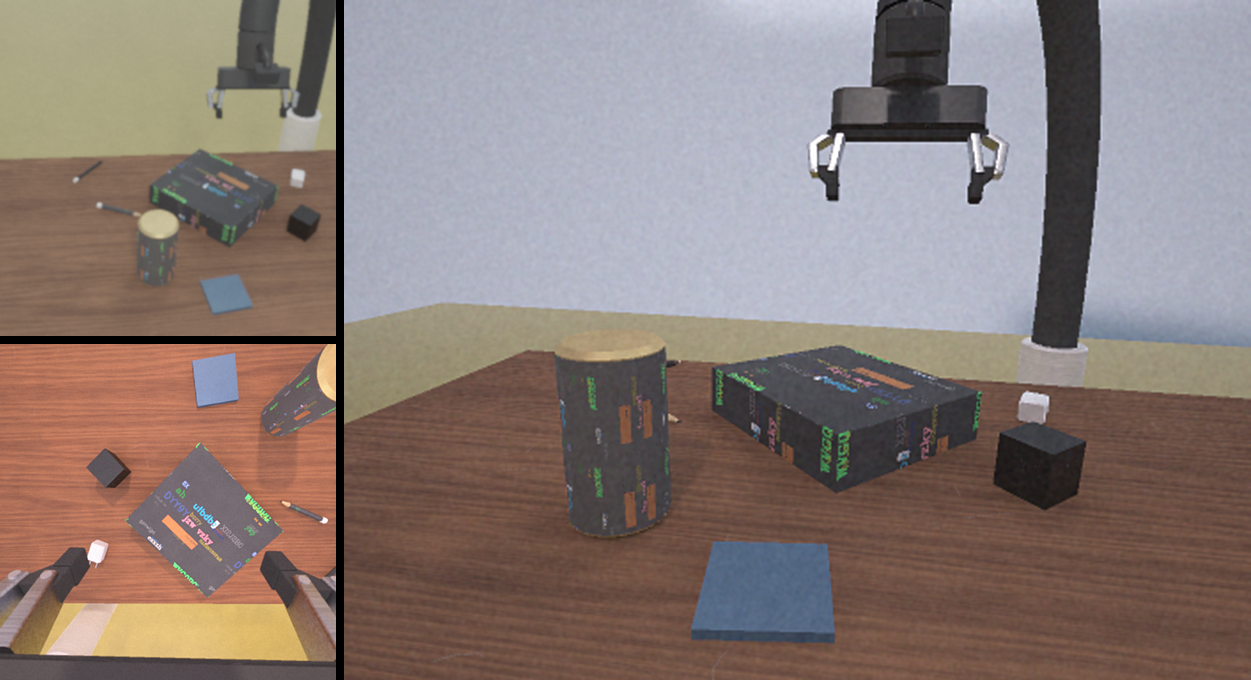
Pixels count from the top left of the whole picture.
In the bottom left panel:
[request] depth from camera for the tile near (216, 380)
[reply] about 27.1 cm
[request] Say the depth of the charger near (97, 552).
[reply] about 30.8 cm
[request] Along the viewing direction, how far away is the can near (324, 386)?
[reply] about 16.3 cm
[request] Note to self: check how much farther the point at (318, 552) is from the camera than the box near (203, 521).
[reply] about 4.2 cm
[request] Can you tell how far the point at (149, 359) is from the camera?
[reply] about 27.9 cm
[request] Find the depth of the block near (108, 469).
[reply] about 26.5 cm
[request] dist the block near (108, 469) to the charger near (97, 552)?
[reply] about 15.4 cm
[request] Is the pencil near (304, 512) less than 40 cm out from the lens? True or false?
[reply] true
